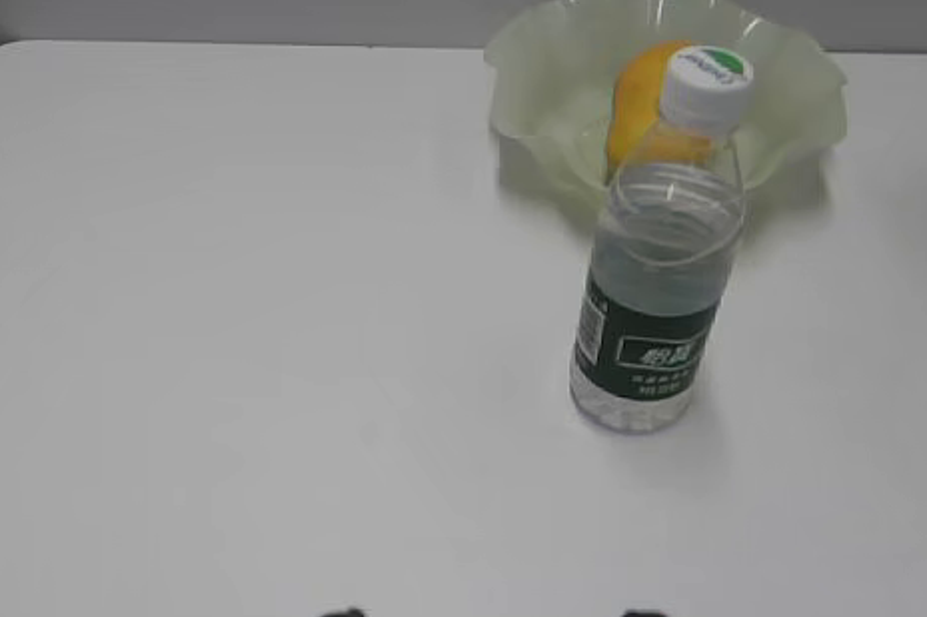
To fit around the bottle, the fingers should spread 5.3 cm.
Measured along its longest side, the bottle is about 16.7 cm.
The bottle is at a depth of 37.2 cm.
